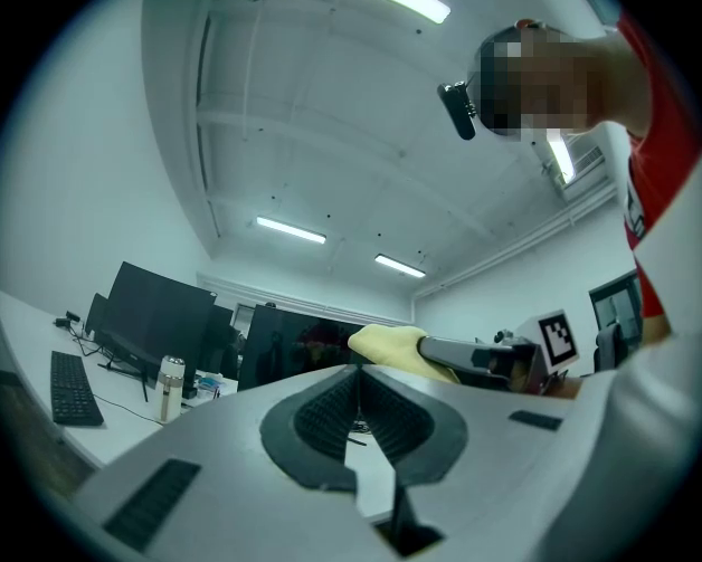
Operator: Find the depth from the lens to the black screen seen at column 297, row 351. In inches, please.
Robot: About 23.7 inches from the camera.
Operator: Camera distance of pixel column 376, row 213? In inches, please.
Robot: I'd say 116.5 inches.
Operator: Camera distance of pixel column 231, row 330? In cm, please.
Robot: 124.8 centimetres or so.
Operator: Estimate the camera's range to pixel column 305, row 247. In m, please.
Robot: I'd say 3.851 metres.
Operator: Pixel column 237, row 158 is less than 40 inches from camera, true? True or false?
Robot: false
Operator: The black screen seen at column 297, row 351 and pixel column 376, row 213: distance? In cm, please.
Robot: Approximately 287.8 centimetres.
